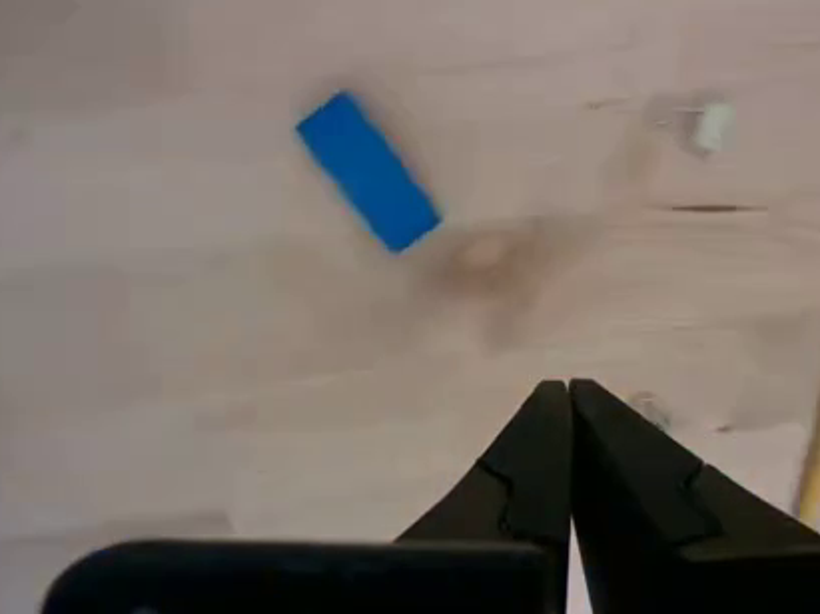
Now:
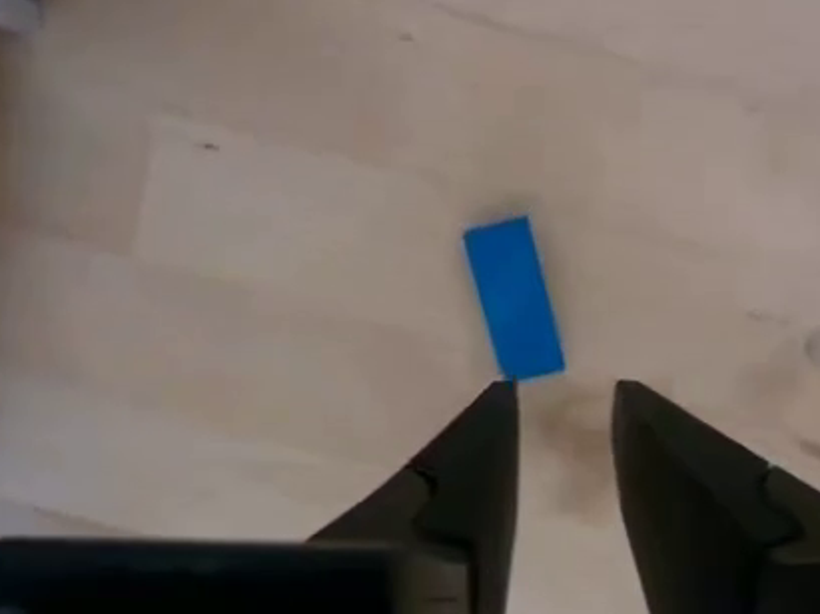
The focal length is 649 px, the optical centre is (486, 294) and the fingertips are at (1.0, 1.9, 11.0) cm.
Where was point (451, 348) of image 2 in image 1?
[334, 238]
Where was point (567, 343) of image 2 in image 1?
[434, 197]
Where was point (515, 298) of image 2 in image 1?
[368, 170]
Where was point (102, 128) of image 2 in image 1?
out of view
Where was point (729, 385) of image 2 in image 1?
[594, 179]
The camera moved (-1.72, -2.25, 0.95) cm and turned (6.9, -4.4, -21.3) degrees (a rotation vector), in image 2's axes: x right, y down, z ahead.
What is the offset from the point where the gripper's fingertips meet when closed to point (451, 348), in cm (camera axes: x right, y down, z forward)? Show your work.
Match in image 1: (334, 238)
Lens distortion: small
Corrected for the turn = (334, 238) rotated by (-6.9, 4.4, 21.3) degrees = (401, 274)
Parallax in y = 274 - 348 = -74 px
Pixels from centre = 274 - 294 = -20 px
Depth = (focal length · move down - pixels from centre · move ahead) / parallax = (649 · (-2.25) - (-20) · 0.95) / (-74) = (-1460.25 - (-19)) / (-74) = -1441.25 / (-74) = 19.5 cm
Right of the camera = (x - centre x) · depth / focal length = (451 - 486) · 19.5 / 649 = -1.1 cm
Down from the camera = (y - centre y) · depth / focal length = (348 - 294) · 19.5 / 649 = 1.6 cm
Offset = (right, down, depth) - fingertips = (-1.1, 1.6, 19.5) - (1.0, 1.9, 11.0) = (-2.1, -0.3, 8.5) cm
Would the fingertips close on that exact spot? no
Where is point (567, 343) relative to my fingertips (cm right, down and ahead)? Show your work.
Match in image 1: (434, 197)
Lens distortion: small
Corrected for the turn = (434, 197) rotated by (-6.9, 4.4, 21.3) degrees = (507, 271)
Parallax in y = 271 - 343 = -72 px
Pixels from centre = 271 - 294 = -23 px
Depth = (focal length · move down - pixels from centre · move ahead) / parallax = (649 · (-2.25) - (-23) · 0.95) / (-72) = (-1460.25 - (-21.85)) / (-72) = -1438.4 / (-72) = 20.0 cm
Right of the camera = (x - centre x) · depth / focal length = (567 - 486) · 20.0 / 649 = 2.5 cm
Down from the camera = (y - centre y) · depth / focal length = (343 - 294) · 20.0 / 649 = 1.5 cm
Offset = (right, down, depth) - fingertips = (2.5, 1.5, 20.0) - (1.0, 1.9, 11.0) = (1.5, -0.4, 9.0) cm
Would the fingertips close on that exact spot? no
